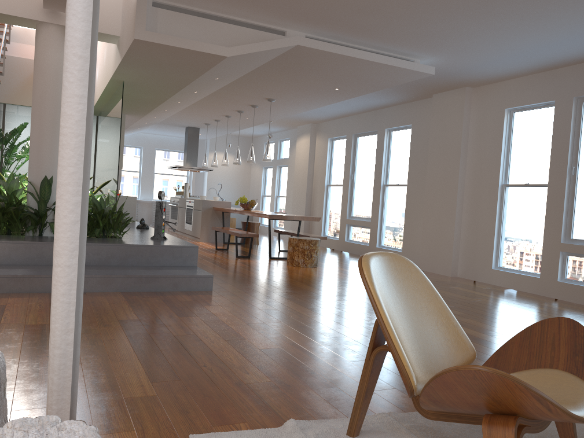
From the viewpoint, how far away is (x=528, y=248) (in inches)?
253

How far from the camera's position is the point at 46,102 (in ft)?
17.5

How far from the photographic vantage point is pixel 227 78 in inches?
264

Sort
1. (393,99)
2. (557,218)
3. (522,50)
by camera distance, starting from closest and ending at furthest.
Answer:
1. (522,50)
2. (557,218)
3. (393,99)

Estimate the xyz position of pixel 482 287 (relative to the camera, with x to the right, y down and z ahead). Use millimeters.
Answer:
(2394, 866, 6450)

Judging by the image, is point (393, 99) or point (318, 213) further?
point (318, 213)

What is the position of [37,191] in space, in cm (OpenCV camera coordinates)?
(-265, -29, 536)

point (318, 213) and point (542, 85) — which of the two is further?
point (318, 213)

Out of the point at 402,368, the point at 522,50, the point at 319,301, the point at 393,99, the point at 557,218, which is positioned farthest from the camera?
the point at 393,99

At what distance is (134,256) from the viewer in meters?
5.19

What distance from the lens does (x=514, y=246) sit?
21.7 feet

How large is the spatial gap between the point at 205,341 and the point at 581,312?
3.98 meters

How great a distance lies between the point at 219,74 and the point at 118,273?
8.93 feet

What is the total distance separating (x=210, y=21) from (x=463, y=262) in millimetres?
4706

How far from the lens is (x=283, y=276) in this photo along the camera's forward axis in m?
6.20

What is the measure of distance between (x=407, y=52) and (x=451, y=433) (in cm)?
472

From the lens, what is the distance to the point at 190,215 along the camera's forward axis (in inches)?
430

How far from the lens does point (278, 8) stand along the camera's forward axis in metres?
4.80

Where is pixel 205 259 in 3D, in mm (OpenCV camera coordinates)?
(-1239, 582, 7378)

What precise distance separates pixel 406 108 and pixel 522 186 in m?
2.75

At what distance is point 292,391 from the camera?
2459 millimetres

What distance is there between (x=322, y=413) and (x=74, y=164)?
4.70 feet

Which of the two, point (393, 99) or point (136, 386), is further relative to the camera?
point (393, 99)
